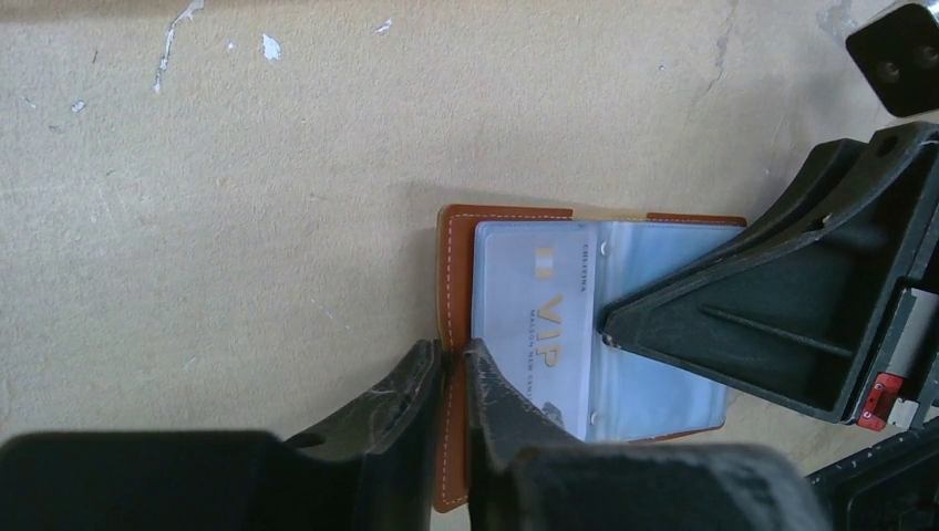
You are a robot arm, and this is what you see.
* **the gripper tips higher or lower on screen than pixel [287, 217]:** Lower.
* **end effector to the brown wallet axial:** 3 cm.
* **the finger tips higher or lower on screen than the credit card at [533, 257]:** Lower.
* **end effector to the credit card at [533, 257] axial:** 3 cm.
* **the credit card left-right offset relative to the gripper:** 3 cm to the right.
